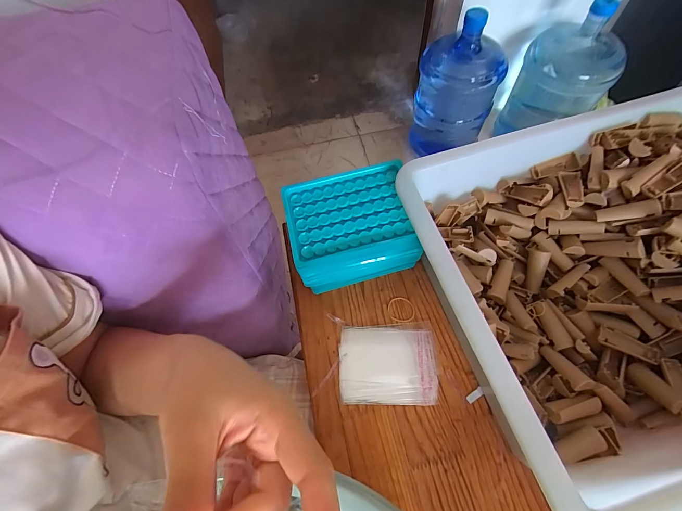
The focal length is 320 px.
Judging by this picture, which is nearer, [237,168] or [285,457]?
[285,457]

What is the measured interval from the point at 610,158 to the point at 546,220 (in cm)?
9.2

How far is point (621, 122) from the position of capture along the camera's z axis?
341 mm

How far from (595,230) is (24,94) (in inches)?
19.68

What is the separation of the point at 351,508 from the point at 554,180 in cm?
36.8

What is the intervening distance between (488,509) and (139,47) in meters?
0.484

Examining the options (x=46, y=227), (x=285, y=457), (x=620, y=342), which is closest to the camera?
(x=285, y=457)

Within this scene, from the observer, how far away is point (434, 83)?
37.03 inches

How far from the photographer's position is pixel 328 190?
0.341 m

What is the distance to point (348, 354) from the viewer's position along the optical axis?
366 millimetres

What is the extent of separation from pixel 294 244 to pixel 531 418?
0.776ft

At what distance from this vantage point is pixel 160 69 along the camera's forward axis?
0.234m

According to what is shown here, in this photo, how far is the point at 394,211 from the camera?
0.321 metres

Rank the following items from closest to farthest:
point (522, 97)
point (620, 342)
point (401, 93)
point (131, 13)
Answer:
1. point (131, 13)
2. point (620, 342)
3. point (522, 97)
4. point (401, 93)

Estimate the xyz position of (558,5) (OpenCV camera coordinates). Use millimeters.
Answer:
(571, -656, 854)

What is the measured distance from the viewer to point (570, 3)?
2.797 ft

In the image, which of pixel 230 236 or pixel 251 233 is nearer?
pixel 230 236

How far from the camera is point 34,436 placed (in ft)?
0.622

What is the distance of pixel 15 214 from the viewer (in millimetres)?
215

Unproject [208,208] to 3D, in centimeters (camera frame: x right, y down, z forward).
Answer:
(-10.3, -3.6, 25.3)

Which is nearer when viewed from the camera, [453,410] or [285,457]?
[285,457]

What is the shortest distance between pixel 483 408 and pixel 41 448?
1.163 feet

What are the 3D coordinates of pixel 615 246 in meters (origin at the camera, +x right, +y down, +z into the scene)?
(0.277, -0.009, 0.328)
